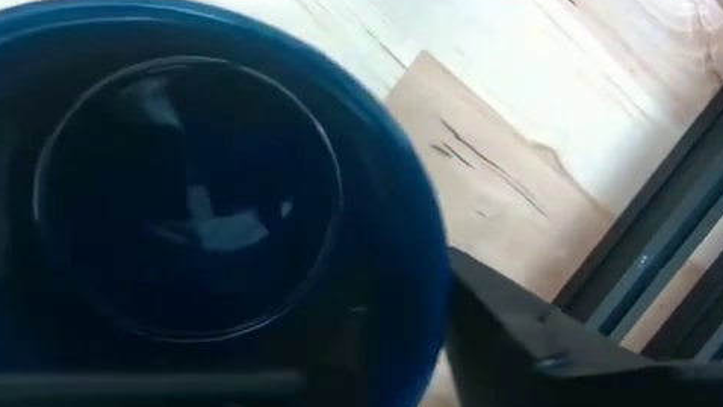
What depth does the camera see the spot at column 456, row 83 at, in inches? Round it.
7
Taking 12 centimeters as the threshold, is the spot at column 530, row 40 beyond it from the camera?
Yes.
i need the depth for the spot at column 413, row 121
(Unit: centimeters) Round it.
17
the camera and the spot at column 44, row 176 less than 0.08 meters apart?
No.
